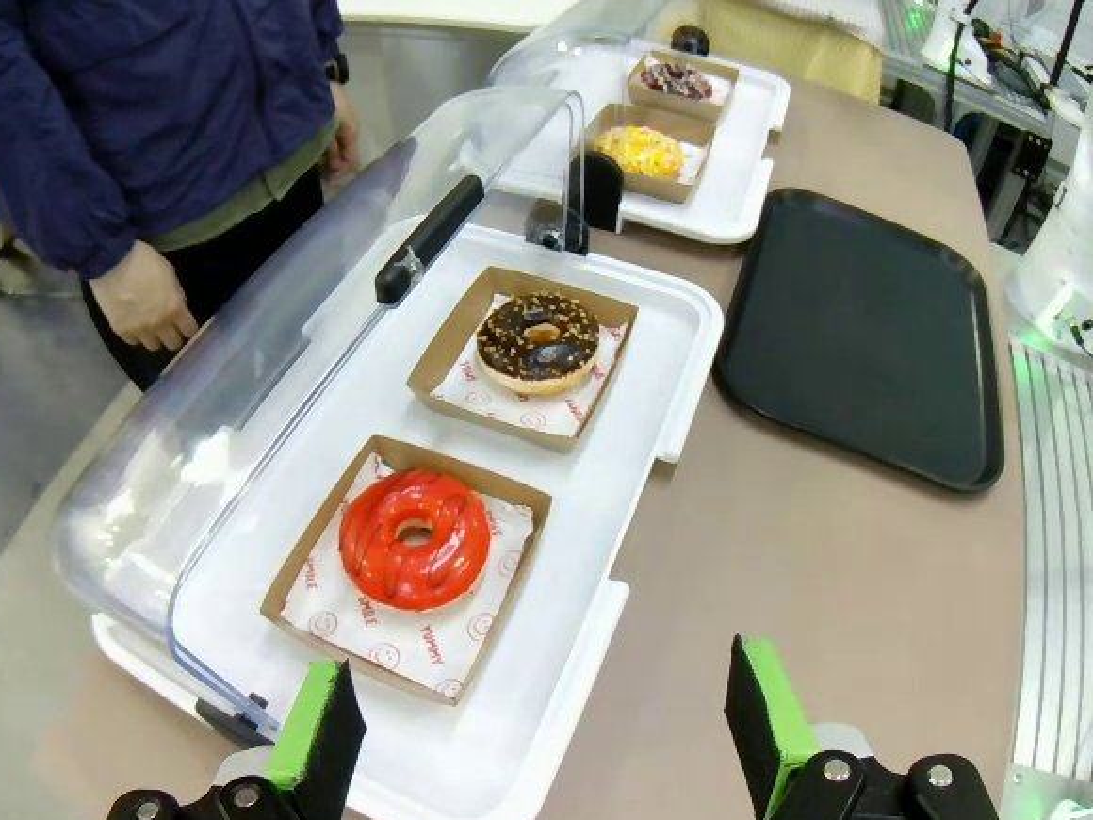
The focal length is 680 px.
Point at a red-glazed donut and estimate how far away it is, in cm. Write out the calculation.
Position in the image: (407, 577)
Endpoints: (343, 515), (485, 562)
Apparent span = √((485 - 343)² + (562 - 515)²) = 150 px
Physical span ≈ 9.2 cm
Depth = focal length × physical span / apparent span = 680 × 9.2 / 150 = 41.7 cm
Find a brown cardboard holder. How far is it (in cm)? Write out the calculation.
Position in the image: (404, 455)
Endpoints: (315, 517), (509, 609)
Apparent span = √((509 - 315)² + (609 - 517)²) = 215 px
Physical span ≈ 13.8 cm
Depth = focal length × physical span / apparent span = 680 × 13.8 / 215 = 43.6 cm
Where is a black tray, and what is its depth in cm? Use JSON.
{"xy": [856, 345], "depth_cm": 53.5}
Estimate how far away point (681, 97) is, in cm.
69.3
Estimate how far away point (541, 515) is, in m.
0.430
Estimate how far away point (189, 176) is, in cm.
54.0
